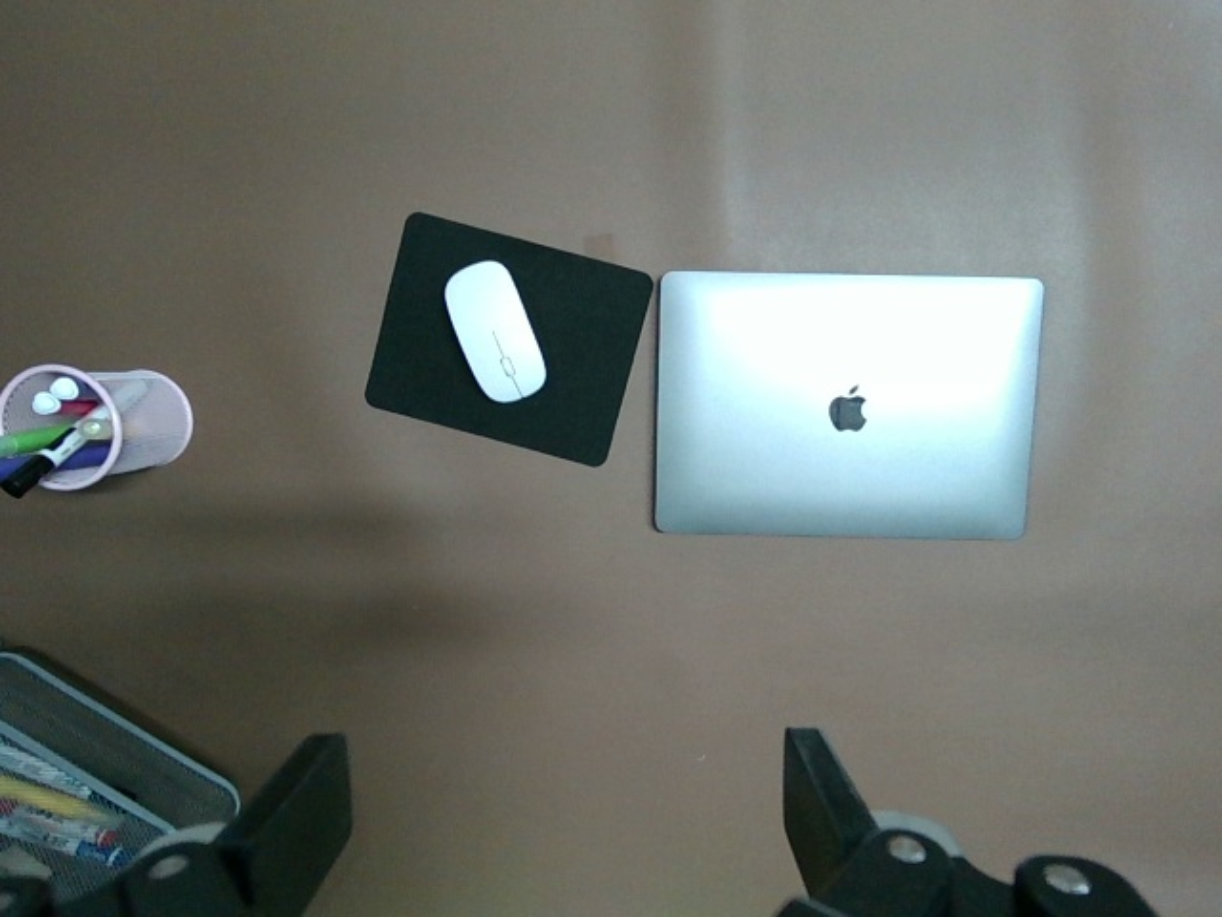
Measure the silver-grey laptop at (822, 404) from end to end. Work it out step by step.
True span ≈ 30.1 cm
Edges: (657, 401), (1033, 409)
Span in the image = √((1033 - 657)² + (409 - 401)²) = 376 px
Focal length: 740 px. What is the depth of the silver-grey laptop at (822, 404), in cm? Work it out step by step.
Depth = focal length × true span / span in the image = 740 × 30.1 / 376 = 59.2 cm
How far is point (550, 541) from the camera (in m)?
0.62
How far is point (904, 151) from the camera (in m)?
0.57
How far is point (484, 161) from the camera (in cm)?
58.7
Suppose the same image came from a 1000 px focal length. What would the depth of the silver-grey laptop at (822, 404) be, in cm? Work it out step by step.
Depth = focal length × true span / span in the image = 1000 × 30.1 / 376 = 80.1 cm
